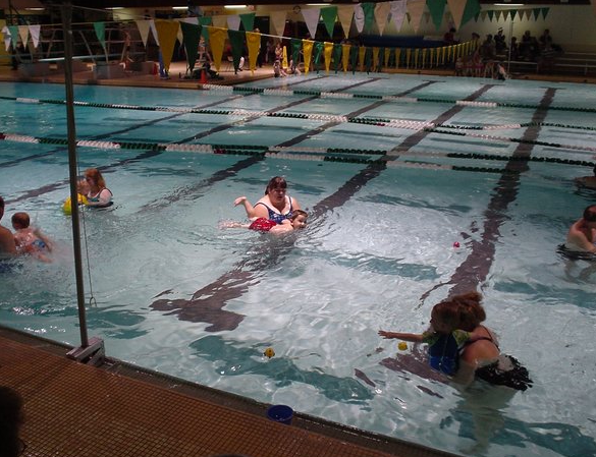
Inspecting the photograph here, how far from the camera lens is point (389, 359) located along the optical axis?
4403mm

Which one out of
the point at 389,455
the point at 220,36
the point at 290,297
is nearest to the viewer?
the point at 389,455

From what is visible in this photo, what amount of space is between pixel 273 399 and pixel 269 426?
116 cm

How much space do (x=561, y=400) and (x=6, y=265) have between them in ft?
16.5

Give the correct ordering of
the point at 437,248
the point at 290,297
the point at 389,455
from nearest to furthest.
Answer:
1. the point at 389,455
2. the point at 290,297
3. the point at 437,248

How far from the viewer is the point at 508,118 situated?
14.5 metres

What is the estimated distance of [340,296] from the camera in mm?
5428

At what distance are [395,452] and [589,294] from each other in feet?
11.3

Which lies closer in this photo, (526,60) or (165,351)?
(165,351)

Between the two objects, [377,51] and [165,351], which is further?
[377,51]

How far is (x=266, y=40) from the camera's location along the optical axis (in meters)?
29.6

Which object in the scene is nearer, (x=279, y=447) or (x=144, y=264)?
(x=279, y=447)

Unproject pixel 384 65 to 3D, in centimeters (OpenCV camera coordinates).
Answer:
(394, -741, 2688)

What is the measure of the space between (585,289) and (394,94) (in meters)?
14.1

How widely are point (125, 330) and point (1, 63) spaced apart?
28.1 metres

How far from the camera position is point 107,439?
8.94ft

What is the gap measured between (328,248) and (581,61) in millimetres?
22401

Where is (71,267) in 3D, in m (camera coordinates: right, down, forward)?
(-2.29, 0.39, 5.94)

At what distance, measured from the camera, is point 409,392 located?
4014 mm

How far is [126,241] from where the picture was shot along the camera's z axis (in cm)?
665

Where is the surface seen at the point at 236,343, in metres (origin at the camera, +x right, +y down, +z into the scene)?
(-0.48, 0.90, 4.63)

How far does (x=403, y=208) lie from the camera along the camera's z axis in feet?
26.0

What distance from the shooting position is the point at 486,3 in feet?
80.6
